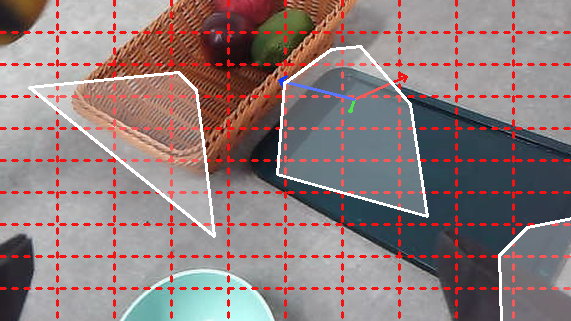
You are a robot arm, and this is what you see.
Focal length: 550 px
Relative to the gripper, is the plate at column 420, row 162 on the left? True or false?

false

